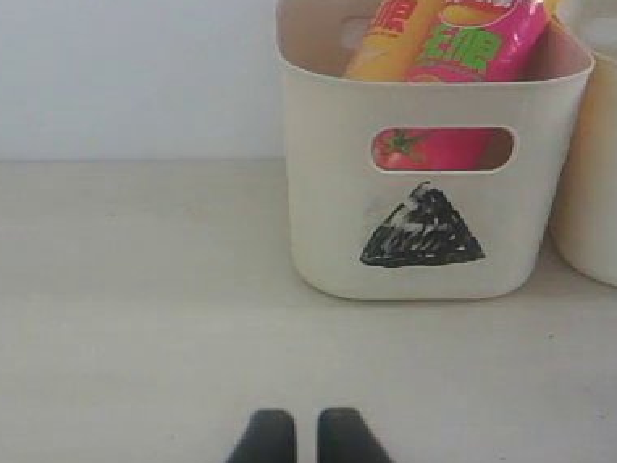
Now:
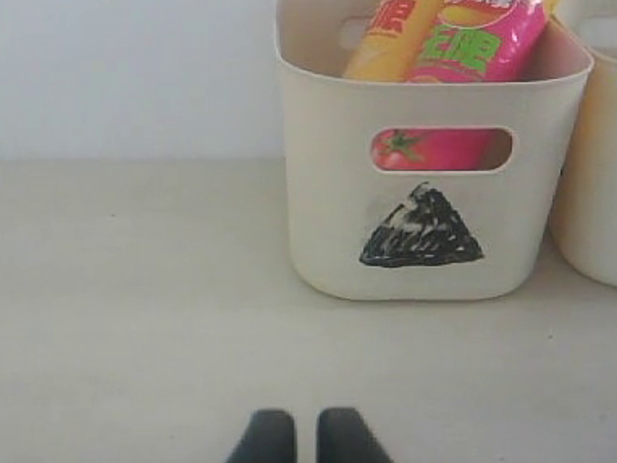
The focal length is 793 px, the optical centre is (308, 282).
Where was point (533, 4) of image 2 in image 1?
[535, 3]
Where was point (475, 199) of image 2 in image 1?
[476, 198]
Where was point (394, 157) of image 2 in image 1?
[395, 156]
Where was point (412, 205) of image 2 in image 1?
[413, 205]
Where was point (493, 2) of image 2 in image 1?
[494, 1]
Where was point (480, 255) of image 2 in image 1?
[481, 255]
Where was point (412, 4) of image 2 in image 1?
[413, 3]
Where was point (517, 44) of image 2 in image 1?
[518, 43]
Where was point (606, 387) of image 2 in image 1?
[606, 387]
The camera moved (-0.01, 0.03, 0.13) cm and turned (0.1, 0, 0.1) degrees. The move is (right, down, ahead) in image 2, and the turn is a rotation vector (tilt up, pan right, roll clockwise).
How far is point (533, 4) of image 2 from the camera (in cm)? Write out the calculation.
Match in image 1: (535, 3)
Lens distortion: small
Without the rotation = (535, 3) rotated by (-0.1, 0, -0.1) degrees = (534, 4)
Shift in x = 534 − 533 = 1 px, too small to triangulate
Depth ≈ 48.6 cm
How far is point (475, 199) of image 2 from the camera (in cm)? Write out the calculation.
Match in image 1: (476, 198)
Lens distortion: small
Without the rotation = (476, 198) rotated by (-0.1, 0, -0.1) degrees = (476, 199)
Shift in x = 476 − 475 = 1 px, too small to triangulate
Depth ≈ 44.6 cm
